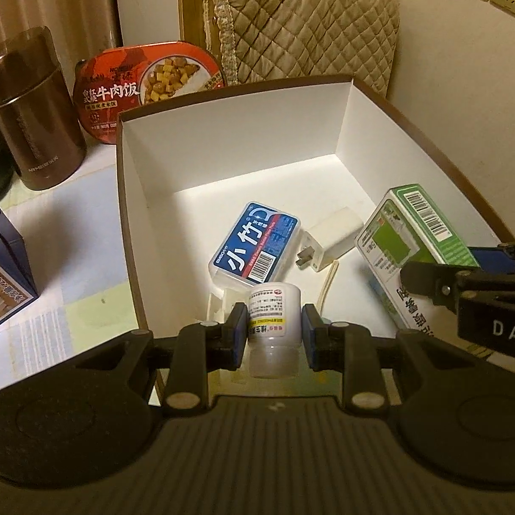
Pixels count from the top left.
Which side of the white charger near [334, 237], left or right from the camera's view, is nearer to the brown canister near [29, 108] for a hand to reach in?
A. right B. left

B

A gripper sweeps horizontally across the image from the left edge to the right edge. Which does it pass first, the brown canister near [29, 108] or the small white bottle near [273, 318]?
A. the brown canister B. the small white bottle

A

